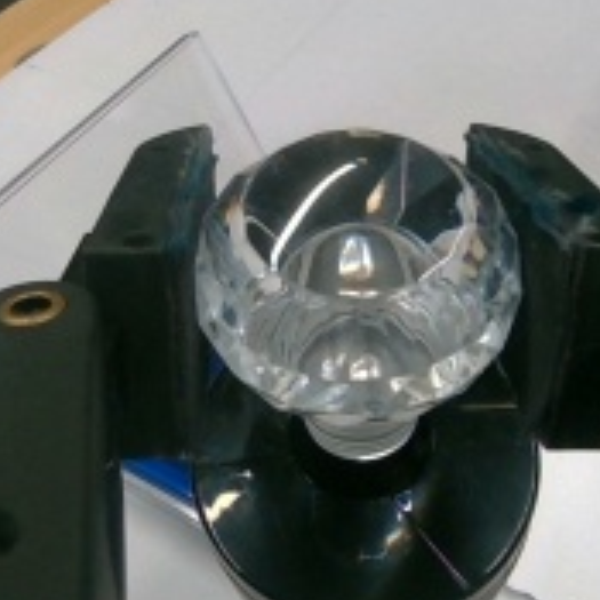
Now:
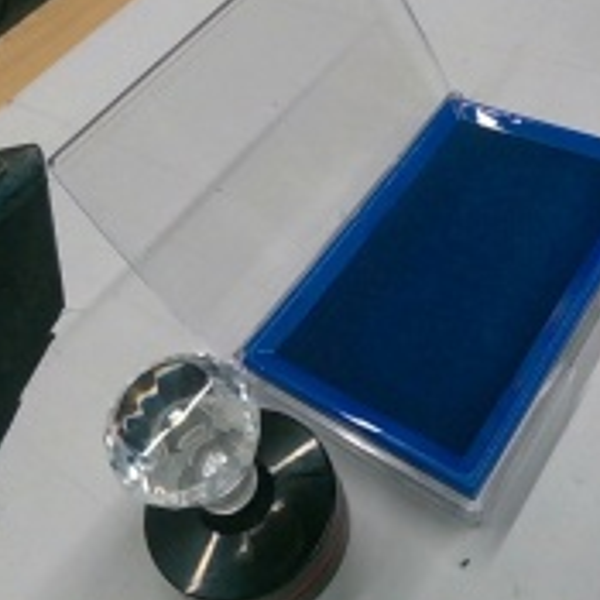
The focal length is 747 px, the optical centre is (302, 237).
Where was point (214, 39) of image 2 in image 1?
[71, 155]
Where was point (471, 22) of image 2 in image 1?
[307, 128]
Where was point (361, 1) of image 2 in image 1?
[206, 119]
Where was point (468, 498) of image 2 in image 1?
hidden
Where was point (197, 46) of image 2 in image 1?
[55, 162]
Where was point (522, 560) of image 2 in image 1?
out of view
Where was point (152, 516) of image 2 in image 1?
hidden
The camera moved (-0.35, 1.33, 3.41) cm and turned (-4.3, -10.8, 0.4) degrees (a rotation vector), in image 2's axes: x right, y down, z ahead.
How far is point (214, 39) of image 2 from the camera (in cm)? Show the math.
Match in image 1: (71, 155)
Lens distortion: small
Corrected for the turn = (71, 155) rotated by (4.3, 10.8, -0.4) degrees = (216, 103)
Disparity in y = 103 - 39 = 64 px
Pixels from centre = 103 - 237 = -134 px
Depth = (focal length · move down - pixels from centre · move ahead) / disparity = (747 · 1.33 - (-134) · 3.41) / 64 = (993.51 - (-456.94)) / 64 = 1450.45 / 64 = 22.7 cm
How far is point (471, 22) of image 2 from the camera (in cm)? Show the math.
Match in image 1: (307, 128)
Lens distortion: small
Corrected for the turn = (307, 128) rotated by (4.3, 10.8, -0.4) degrees = (450, 67)
Disparity in y = 67 - 22 = 45 px
Pixels from centre = 67 - 237 = -170 px
Depth = (focal length · move down - pixels from centre · move ahead) / disparity = (747 · 1.33 - (-170) · 3.41) / 45 = (993.51 - (-579.7)) / 45 = 1573.21 / 45 = 35.0 cm
